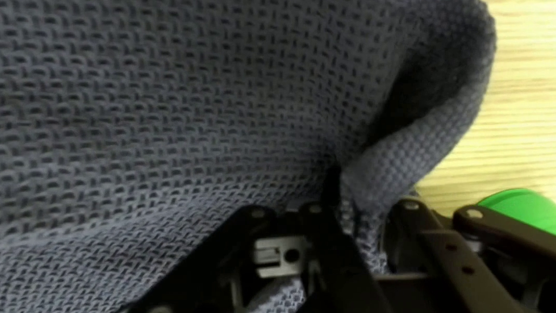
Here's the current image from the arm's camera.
> Could you estimate how far the point at (158, 152) is from the camera (inches)? No need to be exact.
6 inches.
> please estimate depth for the point at (504, 39)
(in inches) No need to be exact.
6 inches.
> What's the spatial distance between the point at (239, 185) and the point at (470, 262) (inches)? No need to be exact.
4 inches.
> Need depth of the point at (470, 262) from the camera. (in inches) No need to be exact.
4 inches.
> From where this photo was taken, how far away is the point at (239, 185) (inches)? No need to be exact.
6 inches.
